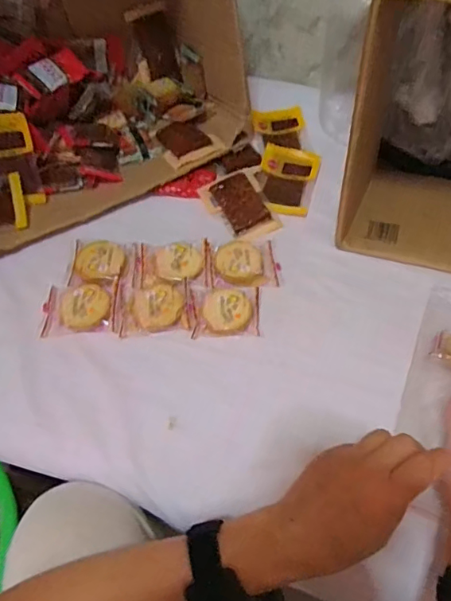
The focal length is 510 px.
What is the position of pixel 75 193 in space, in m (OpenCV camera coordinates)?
(-0.171, -0.121, 0.611)

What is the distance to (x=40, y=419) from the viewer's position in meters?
0.472

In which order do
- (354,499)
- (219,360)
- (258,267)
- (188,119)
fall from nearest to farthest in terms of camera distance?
(354,499), (219,360), (258,267), (188,119)

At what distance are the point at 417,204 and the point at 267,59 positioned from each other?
0.332 meters

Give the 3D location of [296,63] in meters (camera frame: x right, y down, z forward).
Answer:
(0.102, -0.334, 0.742)

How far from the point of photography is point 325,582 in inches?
15.46

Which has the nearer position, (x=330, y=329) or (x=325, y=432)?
(x=325, y=432)

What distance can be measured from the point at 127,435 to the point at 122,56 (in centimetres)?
48.1

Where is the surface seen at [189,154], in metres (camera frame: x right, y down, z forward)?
(-0.042, -0.175, 0.633)

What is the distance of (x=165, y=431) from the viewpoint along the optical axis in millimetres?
455

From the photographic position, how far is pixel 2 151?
0.581 metres

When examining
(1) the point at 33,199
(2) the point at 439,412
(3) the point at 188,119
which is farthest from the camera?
(3) the point at 188,119

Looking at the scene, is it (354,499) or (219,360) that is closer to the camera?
(354,499)

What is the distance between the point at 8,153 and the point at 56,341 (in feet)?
0.725

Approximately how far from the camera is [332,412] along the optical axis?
0.456m

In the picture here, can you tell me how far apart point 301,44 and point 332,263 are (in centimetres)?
35.6

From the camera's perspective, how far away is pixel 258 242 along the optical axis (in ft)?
1.849

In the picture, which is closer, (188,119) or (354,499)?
(354,499)

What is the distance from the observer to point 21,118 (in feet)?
1.883

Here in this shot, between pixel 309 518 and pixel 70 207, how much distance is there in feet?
1.423

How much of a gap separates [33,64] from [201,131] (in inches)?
7.72

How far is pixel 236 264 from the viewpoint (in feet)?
1.771

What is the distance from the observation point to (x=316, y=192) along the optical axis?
0.603 meters
